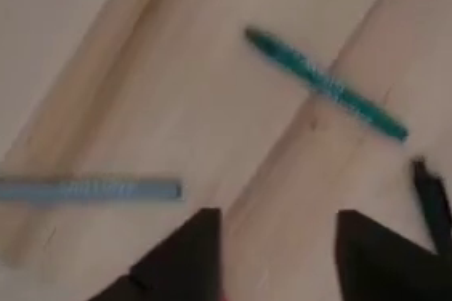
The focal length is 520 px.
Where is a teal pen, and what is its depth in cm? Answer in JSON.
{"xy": [262, 39], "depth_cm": 21.9}
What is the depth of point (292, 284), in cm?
25.1
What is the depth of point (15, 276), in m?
0.223
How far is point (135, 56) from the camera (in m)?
0.212
